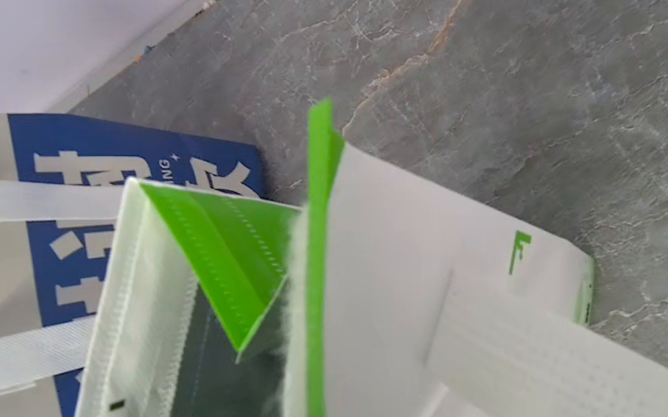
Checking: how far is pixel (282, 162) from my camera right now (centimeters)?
~46.8 cm
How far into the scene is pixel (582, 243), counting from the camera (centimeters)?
~31.0 cm
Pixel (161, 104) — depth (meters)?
~0.571 m
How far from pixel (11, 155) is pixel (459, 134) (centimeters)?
~29.4 cm
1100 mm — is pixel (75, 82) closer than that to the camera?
Yes
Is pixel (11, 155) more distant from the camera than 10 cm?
Yes
